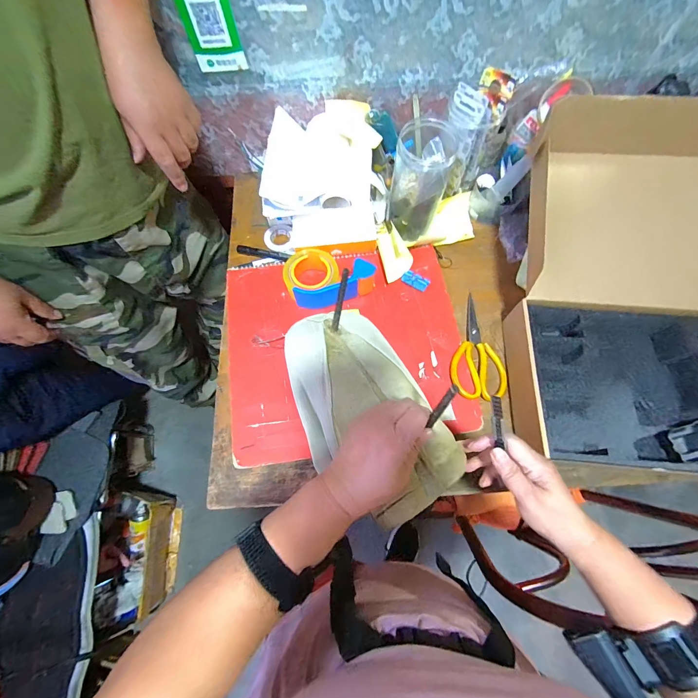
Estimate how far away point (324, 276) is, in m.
0.57
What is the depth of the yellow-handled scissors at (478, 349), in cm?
58.9
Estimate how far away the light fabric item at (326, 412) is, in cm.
38.5
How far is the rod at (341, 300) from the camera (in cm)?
39.5
